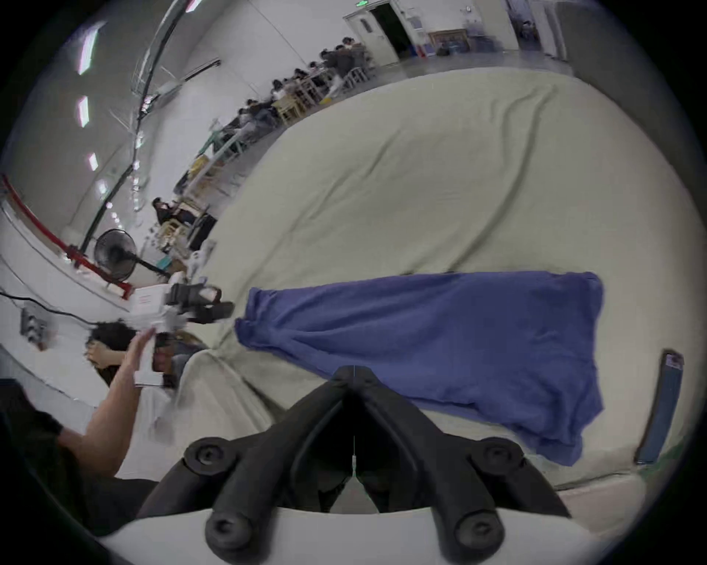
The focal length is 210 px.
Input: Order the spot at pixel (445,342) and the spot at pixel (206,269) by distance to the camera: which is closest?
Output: spot at pixel (445,342)
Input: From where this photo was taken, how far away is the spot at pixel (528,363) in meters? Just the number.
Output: 0.158
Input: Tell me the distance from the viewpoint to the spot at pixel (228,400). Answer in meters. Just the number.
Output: 0.324
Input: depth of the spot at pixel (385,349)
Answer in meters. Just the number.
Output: 0.248
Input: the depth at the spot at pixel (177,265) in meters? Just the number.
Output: 2.335
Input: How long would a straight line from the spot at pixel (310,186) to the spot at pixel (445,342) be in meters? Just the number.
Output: 0.522
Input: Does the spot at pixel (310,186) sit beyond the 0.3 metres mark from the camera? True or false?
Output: True.
